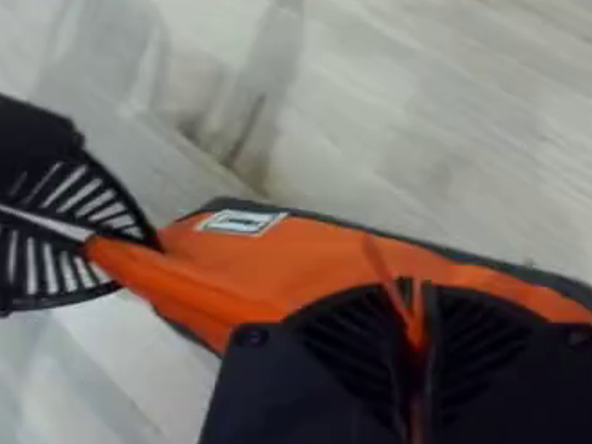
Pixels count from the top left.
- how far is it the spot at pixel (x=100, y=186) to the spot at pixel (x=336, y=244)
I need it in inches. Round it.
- 4 in
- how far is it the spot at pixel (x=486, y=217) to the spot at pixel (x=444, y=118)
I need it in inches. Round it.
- 2 in
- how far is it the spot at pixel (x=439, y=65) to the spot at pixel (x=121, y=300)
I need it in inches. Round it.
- 9 in
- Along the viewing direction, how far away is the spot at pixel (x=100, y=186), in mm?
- 291 mm
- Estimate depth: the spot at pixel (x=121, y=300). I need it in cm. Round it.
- 40 cm
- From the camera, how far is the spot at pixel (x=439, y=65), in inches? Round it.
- 12 in
